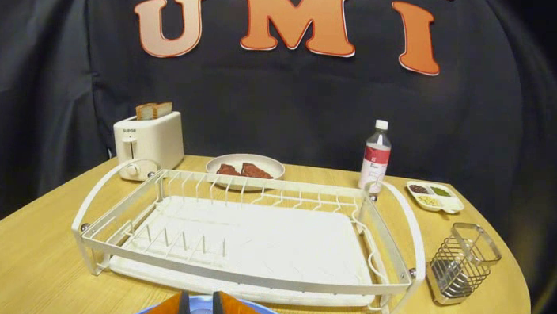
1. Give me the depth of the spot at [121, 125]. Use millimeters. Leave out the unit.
472
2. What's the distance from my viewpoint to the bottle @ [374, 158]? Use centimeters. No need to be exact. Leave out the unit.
57
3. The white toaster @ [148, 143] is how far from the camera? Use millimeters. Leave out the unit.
489
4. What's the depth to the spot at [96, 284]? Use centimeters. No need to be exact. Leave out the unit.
22
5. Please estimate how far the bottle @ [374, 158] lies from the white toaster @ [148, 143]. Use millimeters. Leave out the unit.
495
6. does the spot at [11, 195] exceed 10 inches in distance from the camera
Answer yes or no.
yes
